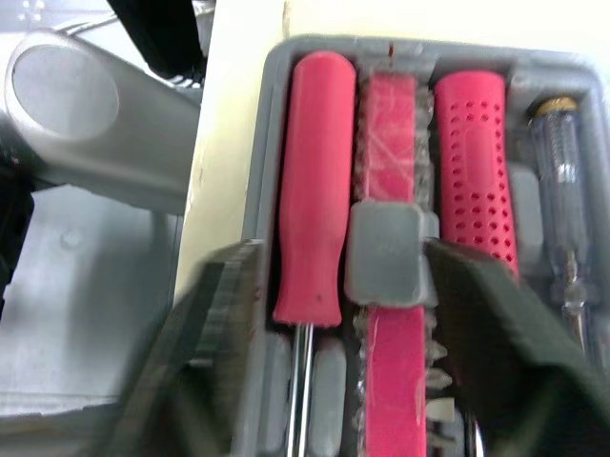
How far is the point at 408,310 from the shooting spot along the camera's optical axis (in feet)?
0.350

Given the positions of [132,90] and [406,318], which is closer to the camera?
[406,318]

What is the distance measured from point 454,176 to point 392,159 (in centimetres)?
2.0

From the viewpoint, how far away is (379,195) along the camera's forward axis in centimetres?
11.6

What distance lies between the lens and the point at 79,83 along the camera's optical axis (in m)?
0.228

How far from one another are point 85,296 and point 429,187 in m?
0.861

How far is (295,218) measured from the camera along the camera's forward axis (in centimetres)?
11.6

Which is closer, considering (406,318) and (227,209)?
(406,318)

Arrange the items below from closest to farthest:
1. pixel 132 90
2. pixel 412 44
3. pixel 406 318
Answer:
pixel 406 318, pixel 412 44, pixel 132 90

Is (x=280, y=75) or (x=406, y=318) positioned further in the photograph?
(x=280, y=75)

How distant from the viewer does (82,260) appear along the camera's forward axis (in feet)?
2.671

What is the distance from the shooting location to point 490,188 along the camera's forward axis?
0.380ft

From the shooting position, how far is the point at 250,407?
105 millimetres

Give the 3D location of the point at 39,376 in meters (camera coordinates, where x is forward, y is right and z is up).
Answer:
(0.752, -0.544, -0.302)

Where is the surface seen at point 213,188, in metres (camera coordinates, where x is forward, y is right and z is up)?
(0.138, -0.035, 0.014)

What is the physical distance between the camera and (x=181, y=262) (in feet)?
0.436

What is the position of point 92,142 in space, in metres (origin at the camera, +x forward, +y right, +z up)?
(0.231, -0.133, 0.053)

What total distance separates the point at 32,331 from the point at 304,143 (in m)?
0.906

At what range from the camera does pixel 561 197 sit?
0.118 meters

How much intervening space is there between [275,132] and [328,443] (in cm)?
9.5

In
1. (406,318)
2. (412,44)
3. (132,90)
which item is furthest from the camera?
(132,90)

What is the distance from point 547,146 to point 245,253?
0.104 metres

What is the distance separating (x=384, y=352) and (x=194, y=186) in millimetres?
89
